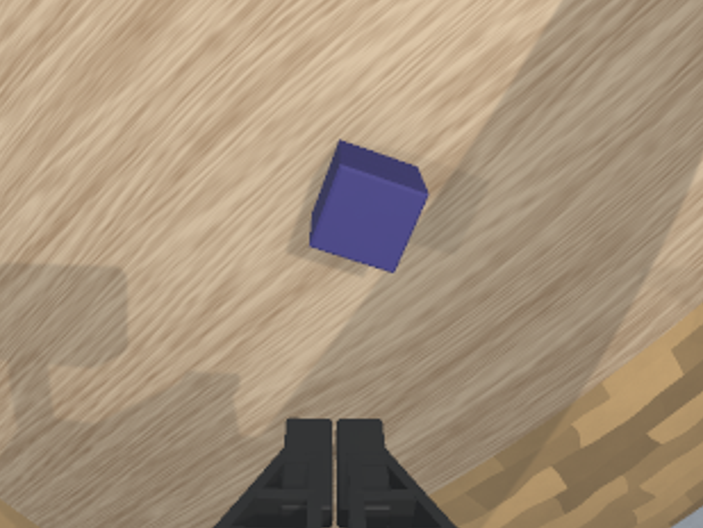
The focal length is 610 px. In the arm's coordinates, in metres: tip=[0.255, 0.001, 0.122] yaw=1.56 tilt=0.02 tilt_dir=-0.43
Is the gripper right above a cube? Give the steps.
Cube: at (367, 208)
Going straight down, the gripper lands at: (334, 227)
Gap right in the picture ≈ 0.013 m
Gap up in the picture ≈ 0.008 m
Picture right, in the arm's axes = (cos(yaw), sin(yaw)) = (cos(1.56), sin(1.56)) = (0.011, 1.000)
Picture up, in the arm's axes = (-sin(yaw), cos(yaw)) = (-1.000, 0.011)
Move = gap right * picture right + gap up * picture up = 0.013 * (0.011, 1.000) + 0.008 * (-1.000, 0.011) = (-0.008, 0.013) m
Goal = tip + move = (0.255, 0.001) + (-0.008, 0.013) = (0.247, 0.014) m
Length of the move = sqrt((-0.008)^2 + 0.013^2) = 0.015 m
Lined up (within 0.02 m)? 0.015 < 0.02, so yes
